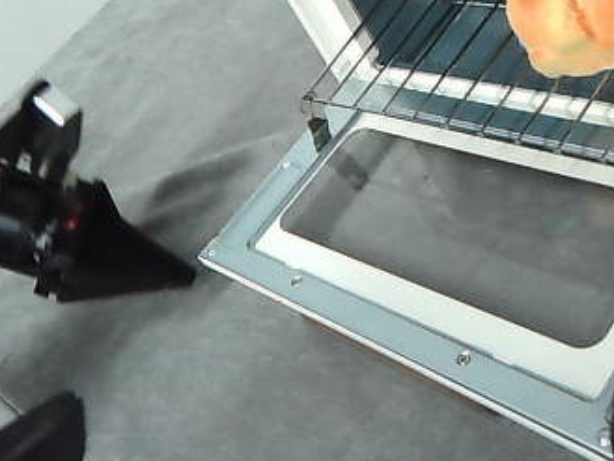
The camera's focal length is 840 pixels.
Fingertips: closer than 18cm to the oven seen at <529, 236>? (Y/N) N
